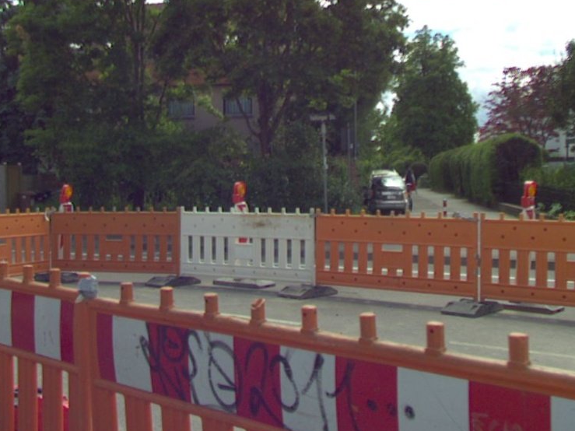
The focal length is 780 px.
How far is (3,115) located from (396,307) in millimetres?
19458

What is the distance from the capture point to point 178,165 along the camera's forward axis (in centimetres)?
2105

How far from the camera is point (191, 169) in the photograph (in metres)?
21.1

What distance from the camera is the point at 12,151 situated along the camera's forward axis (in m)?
25.6

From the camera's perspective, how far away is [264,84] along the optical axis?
21049 mm

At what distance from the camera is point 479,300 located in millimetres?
9331

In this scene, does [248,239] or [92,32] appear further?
[92,32]

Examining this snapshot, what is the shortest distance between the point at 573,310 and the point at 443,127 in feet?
206

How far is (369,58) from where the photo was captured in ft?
67.7

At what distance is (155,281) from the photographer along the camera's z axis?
11656 mm

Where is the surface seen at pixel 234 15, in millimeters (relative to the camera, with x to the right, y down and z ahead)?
(-1195, -4342, 17152)

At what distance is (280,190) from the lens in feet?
63.4

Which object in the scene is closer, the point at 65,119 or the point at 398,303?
the point at 398,303

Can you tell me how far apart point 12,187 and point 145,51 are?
5.97 meters

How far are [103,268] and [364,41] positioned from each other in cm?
993

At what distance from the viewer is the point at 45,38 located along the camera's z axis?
775 inches

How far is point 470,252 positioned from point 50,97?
51.1 ft

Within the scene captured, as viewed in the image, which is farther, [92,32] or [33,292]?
[92,32]

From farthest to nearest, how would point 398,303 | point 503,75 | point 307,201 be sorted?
point 503,75
point 307,201
point 398,303

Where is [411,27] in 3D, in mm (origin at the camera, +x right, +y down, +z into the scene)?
(3280, -4952, 21293)

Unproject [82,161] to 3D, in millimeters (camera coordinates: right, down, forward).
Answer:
(-5803, -1468, 21298)

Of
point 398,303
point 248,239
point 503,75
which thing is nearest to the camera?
point 398,303

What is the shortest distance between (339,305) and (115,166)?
514 inches
